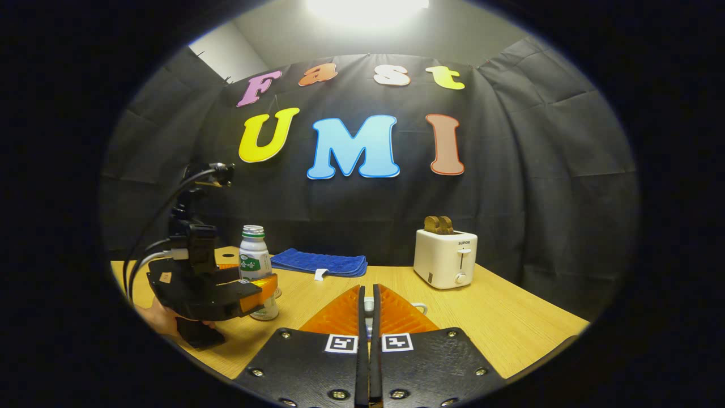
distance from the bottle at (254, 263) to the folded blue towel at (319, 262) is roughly 371 mm
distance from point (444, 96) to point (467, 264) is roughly 878 mm
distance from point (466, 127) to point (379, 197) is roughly 557 mm
